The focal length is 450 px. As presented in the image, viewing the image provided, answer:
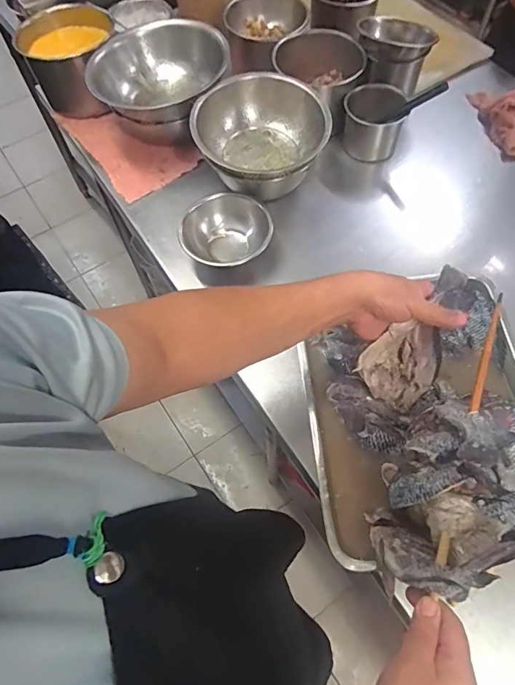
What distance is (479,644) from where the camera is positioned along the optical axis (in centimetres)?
49.5

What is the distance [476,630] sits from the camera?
19.35 inches

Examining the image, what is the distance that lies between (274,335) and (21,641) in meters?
0.346

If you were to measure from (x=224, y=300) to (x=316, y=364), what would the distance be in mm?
226

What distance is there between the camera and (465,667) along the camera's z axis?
35.0 cm

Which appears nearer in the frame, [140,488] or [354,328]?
[140,488]

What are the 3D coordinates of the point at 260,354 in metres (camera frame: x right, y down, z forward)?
(0.004, 0.014, 0.489)

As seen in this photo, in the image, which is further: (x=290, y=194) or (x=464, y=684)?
(x=290, y=194)

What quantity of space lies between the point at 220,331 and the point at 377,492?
0.944ft

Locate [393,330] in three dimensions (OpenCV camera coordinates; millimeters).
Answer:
(171, -14, 555)

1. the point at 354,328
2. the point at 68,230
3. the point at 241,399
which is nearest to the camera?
the point at 354,328

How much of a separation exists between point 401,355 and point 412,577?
27.0 centimetres

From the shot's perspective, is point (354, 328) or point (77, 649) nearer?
point (77, 649)

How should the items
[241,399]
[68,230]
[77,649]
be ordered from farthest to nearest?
[68,230] > [241,399] > [77,649]

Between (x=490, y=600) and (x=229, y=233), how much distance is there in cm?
65.3

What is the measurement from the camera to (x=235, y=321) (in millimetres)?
451

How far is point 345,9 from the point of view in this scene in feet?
3.079

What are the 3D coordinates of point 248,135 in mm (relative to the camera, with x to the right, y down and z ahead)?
(-14, -373, 827)

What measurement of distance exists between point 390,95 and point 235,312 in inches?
24.81

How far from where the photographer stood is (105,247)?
69.94 inches

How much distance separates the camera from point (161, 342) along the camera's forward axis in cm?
41.1

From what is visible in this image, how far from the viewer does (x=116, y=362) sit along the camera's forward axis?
0.324 meters

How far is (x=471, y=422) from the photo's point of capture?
0.442 m
